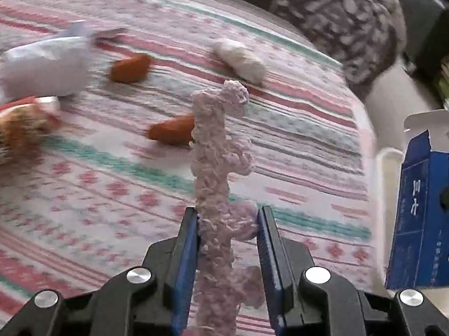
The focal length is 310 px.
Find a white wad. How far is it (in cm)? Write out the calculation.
Location: (240, 59)
Edge pixels: (219, 39), (263, 80)
Span in the image = sqrt((263 - 219)^2 + (80 - 39)^2) = 60 px
True span: about 7.9 cm
Depth = focal length * true span / span in the image = 310 * 7.9 / 60 = 40.8 cm
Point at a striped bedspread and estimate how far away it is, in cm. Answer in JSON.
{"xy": [45, 206], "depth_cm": 21.4}
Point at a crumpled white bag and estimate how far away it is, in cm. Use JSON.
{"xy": [47, 67], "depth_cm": 25.1}
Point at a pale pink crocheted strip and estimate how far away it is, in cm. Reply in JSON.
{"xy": [217, 191], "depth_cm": 12.5}
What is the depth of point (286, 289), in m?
0.070
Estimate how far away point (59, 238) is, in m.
0.201
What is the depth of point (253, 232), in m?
0.119
